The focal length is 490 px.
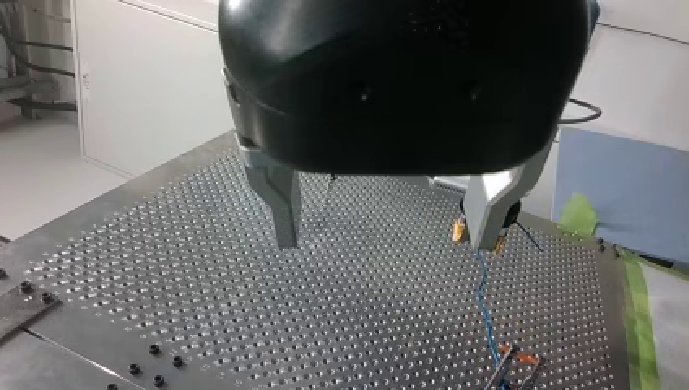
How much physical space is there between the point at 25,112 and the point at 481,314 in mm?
2376

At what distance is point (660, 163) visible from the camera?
1260 mm

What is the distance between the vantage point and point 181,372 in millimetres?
516

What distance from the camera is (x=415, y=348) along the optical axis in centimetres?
62.2

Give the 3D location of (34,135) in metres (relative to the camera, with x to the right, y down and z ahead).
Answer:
(-1.404, -0.333, 2.206)

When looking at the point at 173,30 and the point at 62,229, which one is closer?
the point at 62,229

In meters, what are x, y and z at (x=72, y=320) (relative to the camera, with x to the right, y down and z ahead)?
(-0.302, 0.120, 0.539)

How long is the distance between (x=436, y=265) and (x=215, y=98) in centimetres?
119.4

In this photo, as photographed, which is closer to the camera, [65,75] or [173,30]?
[173,30]

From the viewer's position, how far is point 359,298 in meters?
0.680

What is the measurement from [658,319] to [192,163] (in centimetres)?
82.9

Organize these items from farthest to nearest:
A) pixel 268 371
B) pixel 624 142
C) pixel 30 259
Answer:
pixel 624 142
pixel 30 259
pixel 268 371

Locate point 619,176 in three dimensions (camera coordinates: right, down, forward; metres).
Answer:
(0.656, -0.083, 1.206)

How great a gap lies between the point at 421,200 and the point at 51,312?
644 mm

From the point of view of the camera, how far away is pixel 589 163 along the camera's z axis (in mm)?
1238

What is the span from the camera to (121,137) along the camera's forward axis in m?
1.963

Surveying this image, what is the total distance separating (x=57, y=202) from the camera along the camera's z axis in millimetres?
1857

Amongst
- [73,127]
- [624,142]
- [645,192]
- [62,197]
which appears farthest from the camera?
[73,127]

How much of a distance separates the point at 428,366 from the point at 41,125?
2.349 metres

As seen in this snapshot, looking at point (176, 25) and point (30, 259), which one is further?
point (176, 25)

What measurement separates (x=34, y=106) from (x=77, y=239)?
6.409ft

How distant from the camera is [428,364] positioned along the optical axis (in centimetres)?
60.3

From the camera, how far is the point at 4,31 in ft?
6.637
